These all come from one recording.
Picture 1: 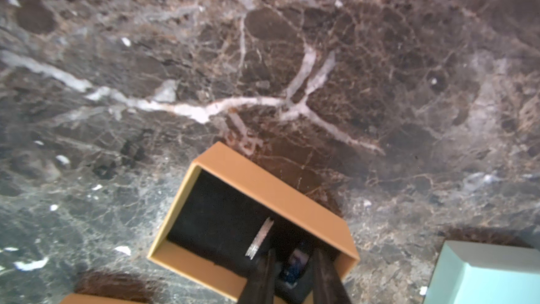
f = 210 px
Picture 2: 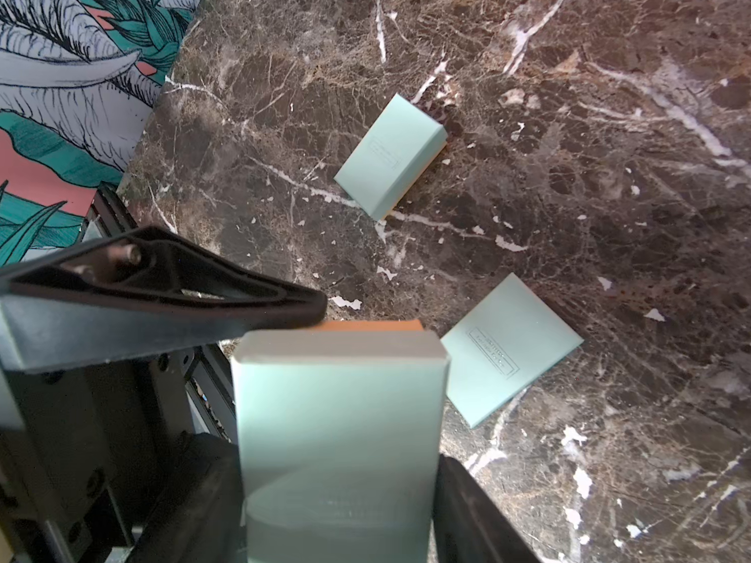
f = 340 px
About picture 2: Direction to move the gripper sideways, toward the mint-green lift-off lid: right.
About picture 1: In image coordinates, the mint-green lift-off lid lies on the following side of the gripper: right.
